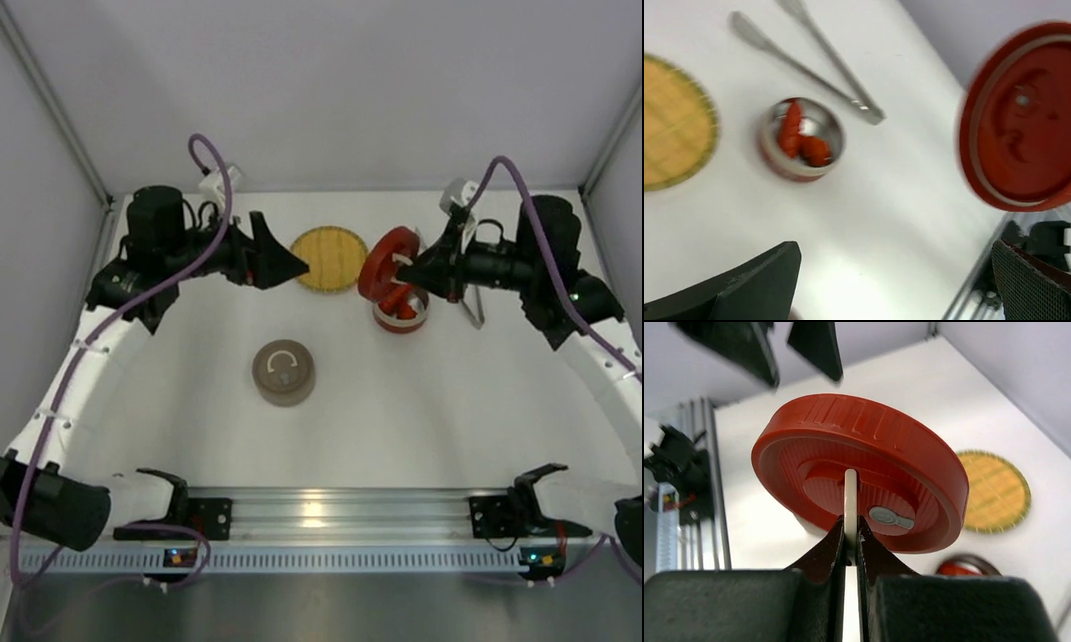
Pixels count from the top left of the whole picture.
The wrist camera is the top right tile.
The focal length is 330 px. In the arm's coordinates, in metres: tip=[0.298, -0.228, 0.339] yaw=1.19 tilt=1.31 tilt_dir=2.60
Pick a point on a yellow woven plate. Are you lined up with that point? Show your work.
Yellow woven plate: pixel (655, 120)
Spot straight below the gripper: (757, 307)
Error right in the picture ≈ -0.153 m
Error up in the picture ≈ 0.206 m
Picture right, in the arm's axes = (cos(yaw), sin(yaw)) = (cos(1.19), sin(1.19)) = (0.372, 0.928)
Picture up, in the arm's axes = (-sin(yaw), cos(yaw)) = (-0.928, 0.372)
Move = error right × picture right + error up × picture up = -0.153 × (0.372, 0.928) + 0.206 × (-0.928, 0.372) = (-0.248, -0.065) m
Target = tip + move = (0.298, -0.228) + (-0.248, -0.065) = (0.050, -0.293) m
Length of the move = √((-0.248)² + (-0.065)²) = 0.256 m
Lined up (within 0.02 m)? 0.256 ≥ 0.02, so no
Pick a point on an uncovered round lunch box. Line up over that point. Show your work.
Uncovered round lunch box: pixel (836, 135)
Spot straight below the gripper: (757, 307)
Error right in the picture ≈ 0.068 m
Error up in the picture ≈ 0.245 m
Picture right, in the arm's axes = (cos(yaw), sin(yaw)) = (cos(1.19), sin(1.19)) = (0.372, 0.928)
Picture up, in the arm's axes = (-sin(yaw), cos(yaw)) = (-0.928, 0.372)
Move = error right × picture right + error up × picture up = 0.068 × (0.372, 0.928) + 0.245 × (-0.928, 0.372) = (-0.202, 0.154) m
Target = tip + move = (0.298, -0.228) + (-0.202, 0.154) = (0.096, -0.074) m
Length of the move = √((-0.202)² + 0.154²) = 0.254 m
Already lined up (within 0.02 m)? 0.254 ≥ 0.02, so no
